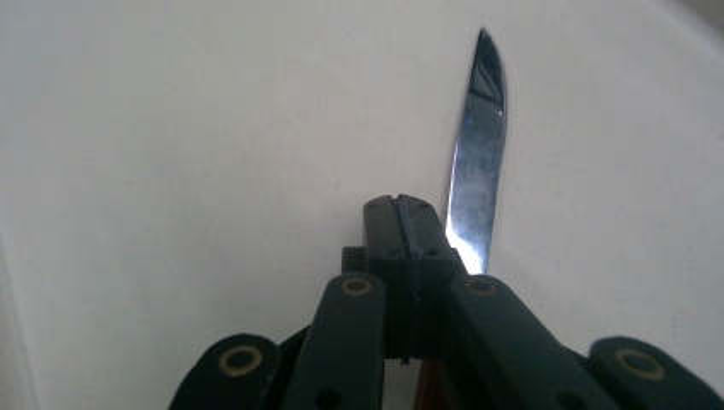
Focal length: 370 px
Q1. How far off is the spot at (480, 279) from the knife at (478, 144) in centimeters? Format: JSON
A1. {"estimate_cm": 6.7}

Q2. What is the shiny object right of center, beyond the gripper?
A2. A knife blade

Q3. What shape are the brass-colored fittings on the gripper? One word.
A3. Round

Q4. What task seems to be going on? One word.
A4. Grasping

